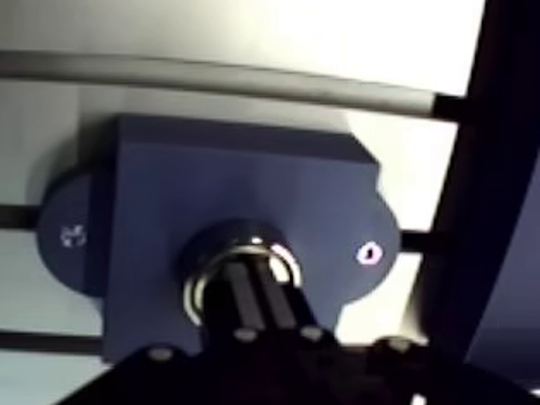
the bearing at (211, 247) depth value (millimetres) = 180
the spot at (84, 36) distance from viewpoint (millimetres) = 176
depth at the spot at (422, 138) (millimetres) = 215
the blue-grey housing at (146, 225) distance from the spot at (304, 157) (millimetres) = 47
